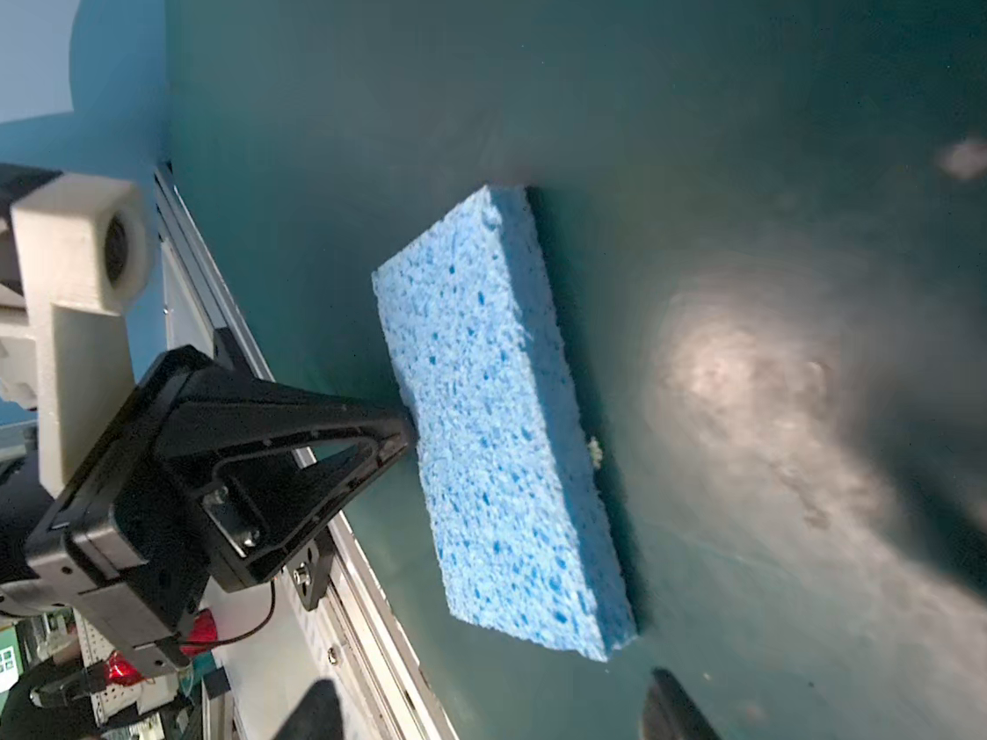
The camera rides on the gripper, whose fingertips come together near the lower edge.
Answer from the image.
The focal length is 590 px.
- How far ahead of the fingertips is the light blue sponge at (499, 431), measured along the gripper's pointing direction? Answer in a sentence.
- Moving straight along its axis, the tool tip reaches the level of the light blue sponge at (499, 431) after 78 mm.
